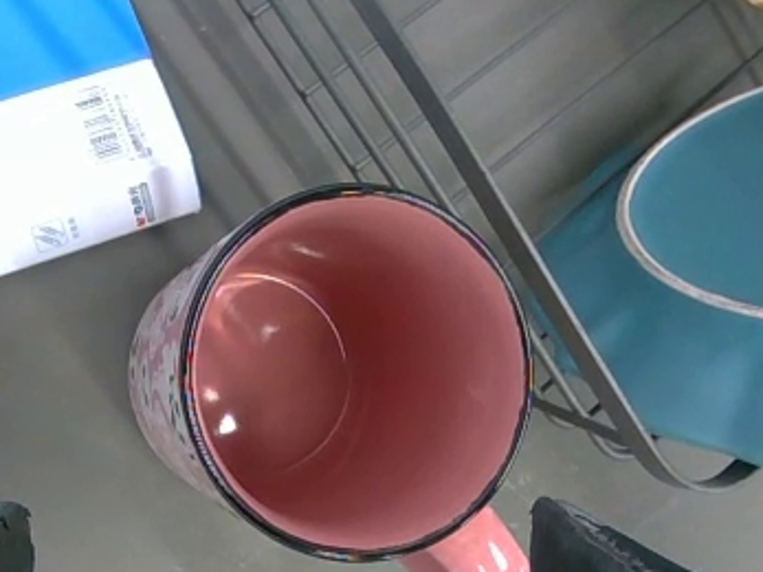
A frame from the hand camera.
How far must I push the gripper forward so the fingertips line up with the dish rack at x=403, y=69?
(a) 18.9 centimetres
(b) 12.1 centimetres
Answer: (b)
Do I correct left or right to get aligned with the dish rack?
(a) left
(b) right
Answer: (b)
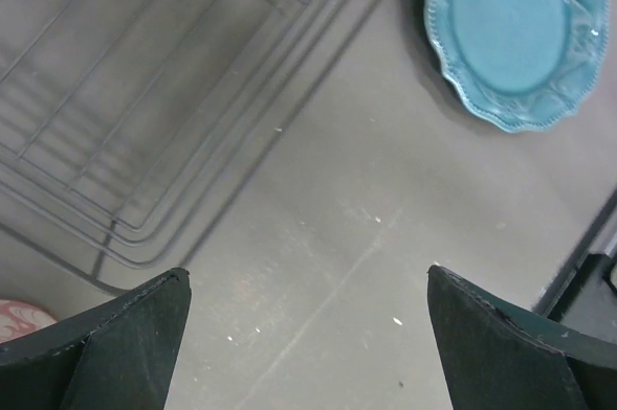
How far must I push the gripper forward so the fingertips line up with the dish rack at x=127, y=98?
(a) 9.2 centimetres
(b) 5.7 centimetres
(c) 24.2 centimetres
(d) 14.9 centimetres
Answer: (d)
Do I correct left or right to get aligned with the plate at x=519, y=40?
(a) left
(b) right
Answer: (b)
